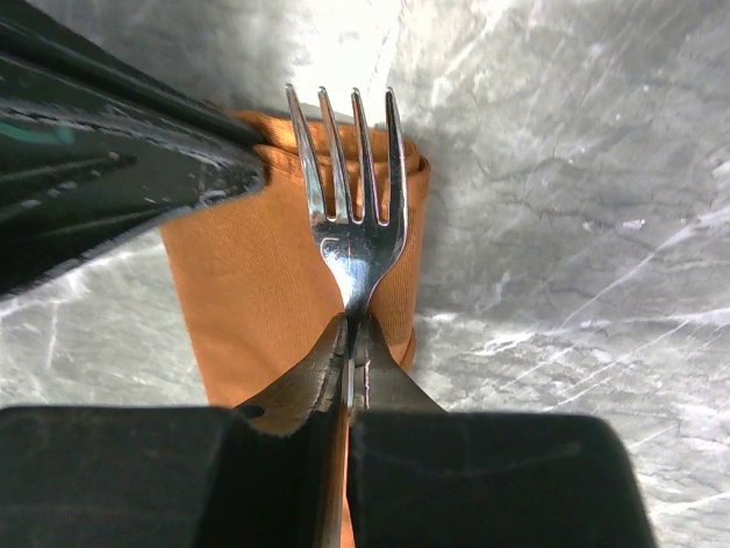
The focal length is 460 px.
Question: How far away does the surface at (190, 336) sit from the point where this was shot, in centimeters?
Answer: About 18.5 centimeters

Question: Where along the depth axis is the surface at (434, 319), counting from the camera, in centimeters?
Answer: About 16.2 centimeters

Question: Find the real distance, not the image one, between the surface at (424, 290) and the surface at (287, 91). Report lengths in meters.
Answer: About 0.076 meters

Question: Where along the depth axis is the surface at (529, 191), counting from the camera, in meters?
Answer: About 0.128 meters

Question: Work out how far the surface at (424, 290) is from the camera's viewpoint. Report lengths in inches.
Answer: About 6.1 inches

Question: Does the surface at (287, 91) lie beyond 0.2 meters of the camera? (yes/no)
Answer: No

